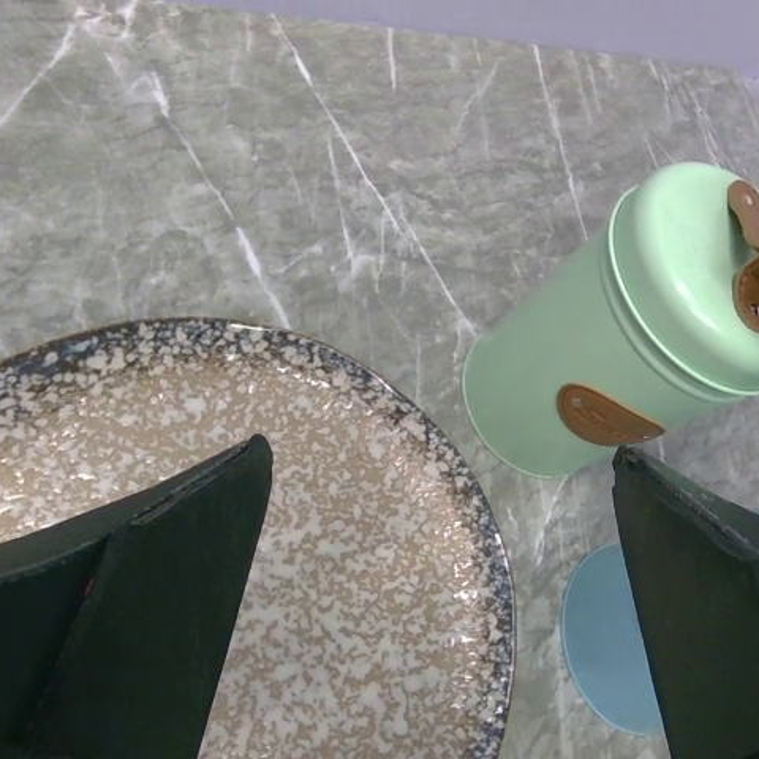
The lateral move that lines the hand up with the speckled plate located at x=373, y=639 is 4 centimeters left.
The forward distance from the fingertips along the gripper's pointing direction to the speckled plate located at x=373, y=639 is 1 centimeter.
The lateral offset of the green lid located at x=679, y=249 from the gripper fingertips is 9 centimeters right.
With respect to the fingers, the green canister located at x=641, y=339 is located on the right.
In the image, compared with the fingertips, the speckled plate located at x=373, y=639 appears lower.
